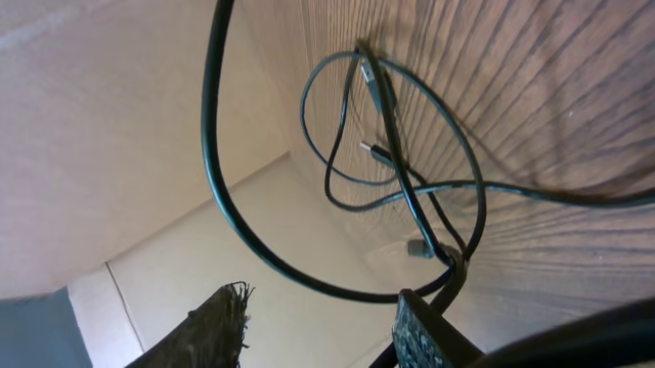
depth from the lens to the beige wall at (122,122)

50.8 cm.

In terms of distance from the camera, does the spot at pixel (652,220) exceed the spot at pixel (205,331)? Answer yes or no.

Yes.

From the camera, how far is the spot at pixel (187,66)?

49.2 cm.

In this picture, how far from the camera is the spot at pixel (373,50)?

22.8 cm.

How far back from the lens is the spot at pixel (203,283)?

99.8 cm.

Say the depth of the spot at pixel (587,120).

12.3 cm.

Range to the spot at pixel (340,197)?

68.2 cm.

